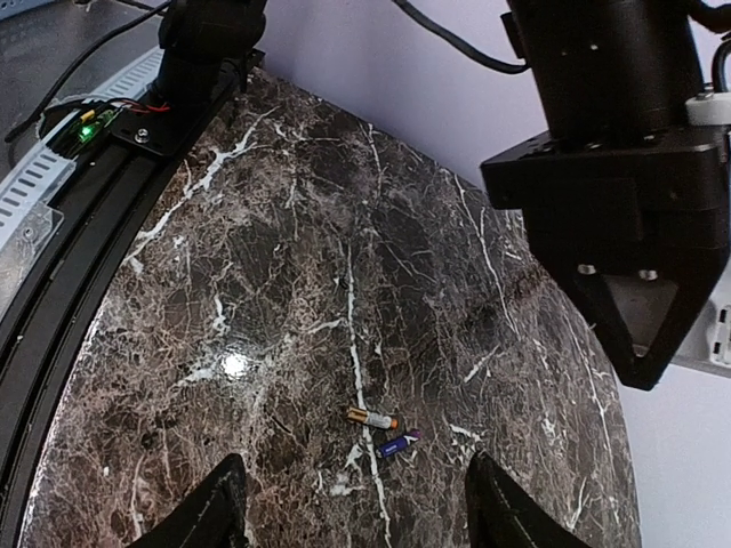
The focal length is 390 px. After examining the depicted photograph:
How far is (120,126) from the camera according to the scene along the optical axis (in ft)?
0.982

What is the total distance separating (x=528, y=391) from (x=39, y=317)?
18.45 inches

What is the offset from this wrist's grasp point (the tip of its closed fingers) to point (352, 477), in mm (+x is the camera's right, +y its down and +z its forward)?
(-2, 93, 161)

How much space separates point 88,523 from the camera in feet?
0.499

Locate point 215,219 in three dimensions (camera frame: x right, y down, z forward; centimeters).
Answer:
(-11.8, -4.7, 31.5)

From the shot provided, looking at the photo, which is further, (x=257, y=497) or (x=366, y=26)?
(x=366, y=26)

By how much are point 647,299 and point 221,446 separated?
237mm

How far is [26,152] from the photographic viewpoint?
0.783 ft

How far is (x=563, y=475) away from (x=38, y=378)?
1.633 ft

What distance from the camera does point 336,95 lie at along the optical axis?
1.821ft

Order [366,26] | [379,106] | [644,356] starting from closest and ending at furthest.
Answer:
[644,356], [366,26], [379,106]

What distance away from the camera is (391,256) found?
408 mm

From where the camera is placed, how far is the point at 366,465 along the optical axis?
0.266m

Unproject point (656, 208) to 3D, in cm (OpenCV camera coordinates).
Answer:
(6.4, -1.4, 6.6)

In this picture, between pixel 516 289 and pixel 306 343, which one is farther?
pixel 516 289

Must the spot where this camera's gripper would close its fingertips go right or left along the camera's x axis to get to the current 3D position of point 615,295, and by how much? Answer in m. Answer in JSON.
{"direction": "right", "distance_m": 0.087}

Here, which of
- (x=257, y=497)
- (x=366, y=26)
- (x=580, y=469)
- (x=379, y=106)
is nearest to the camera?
(x=257, y=497)

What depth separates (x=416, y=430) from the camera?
11.94 inches

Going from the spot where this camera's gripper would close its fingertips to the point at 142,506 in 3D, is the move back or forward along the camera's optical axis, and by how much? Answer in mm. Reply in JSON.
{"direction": "forward", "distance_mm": 82}

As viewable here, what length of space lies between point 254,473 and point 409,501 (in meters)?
0.123

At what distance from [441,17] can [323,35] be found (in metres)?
0.170

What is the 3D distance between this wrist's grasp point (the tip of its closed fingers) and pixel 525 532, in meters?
0.048

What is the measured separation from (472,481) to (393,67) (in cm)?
56.6

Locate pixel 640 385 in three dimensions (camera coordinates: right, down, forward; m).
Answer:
(0.109, 0.042, 0.119)

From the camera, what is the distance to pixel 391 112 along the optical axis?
578mm

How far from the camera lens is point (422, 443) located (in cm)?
30.0

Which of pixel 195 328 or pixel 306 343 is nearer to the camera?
pixel 195 328
